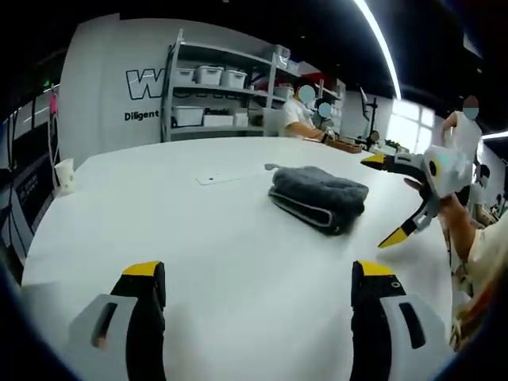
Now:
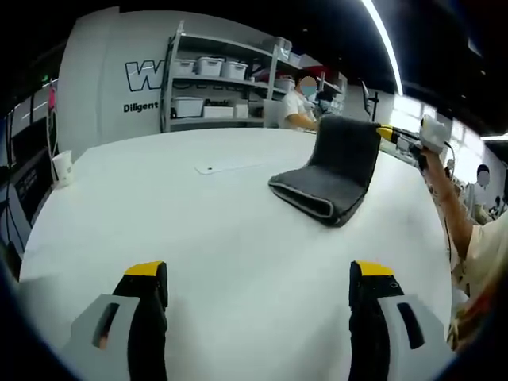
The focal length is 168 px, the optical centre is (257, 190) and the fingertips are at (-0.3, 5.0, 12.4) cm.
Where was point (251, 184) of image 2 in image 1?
[250, 194]
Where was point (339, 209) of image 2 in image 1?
[338, 218]
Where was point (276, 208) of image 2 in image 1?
[276, 218]
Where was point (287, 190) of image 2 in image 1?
[287, 200]
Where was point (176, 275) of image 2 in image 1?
[175, 284]
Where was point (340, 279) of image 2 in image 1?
[340, 285]
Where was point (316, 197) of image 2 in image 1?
[314, 206]
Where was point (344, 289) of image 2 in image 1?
[345, 292]
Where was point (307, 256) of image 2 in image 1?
[307, 264]
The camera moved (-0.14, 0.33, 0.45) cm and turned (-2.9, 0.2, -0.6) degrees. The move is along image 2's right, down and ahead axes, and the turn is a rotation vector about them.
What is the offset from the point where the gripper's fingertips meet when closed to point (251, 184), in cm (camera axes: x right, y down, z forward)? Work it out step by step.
Match in image 1: (250, 194)
Lens distortion: small
Corrected for the turn = (250, 194) rotated by (2.9, -0.2, 0.6) degrees = (249, 185)
Disparity in x = 249 - 251 = -2 px, too small to triangulate
Estimated depth ≈ 35.4 cm
Right of the camera = (x - centre x) * depth / focal length = (251 - 257) * 35.4 / 168 = -1.3 cm
Down from the camera = (y - centre y) * depth / focal length = (184 - 190) * 35.4 / 168 = -1.3 cm
Offset = (right, down, depth) - fingertips = (-1.3, -1.3, 35.4) - (-0.3, 5.0, 12.4) = (-1.0, -6.3, 23.0) cm
Would closing now pinch that exact spot? no
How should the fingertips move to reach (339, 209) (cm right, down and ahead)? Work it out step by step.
Match in image 1: (338, 218)
Lens distortion: small
Corrected for the turn = (338, 218) rotated by (2.9, -0.2, 0.6) degrees = (336, 210)
Disparity in x = 336 - 339 = -3 px, too small to triangulate
Estimated depth ≈ 25.1 cm
Right of the camera ≈ 13.4 cm
Down from the camera ≈ 3.2 cm
Offset = (right, down, depth) - fingertips = (13.4, 3.2, 25.1) - (-0.3, 5.0, 12.4) = (13.7, -1.8, 12.7) cm
Would closing now pinch that exact spot? no
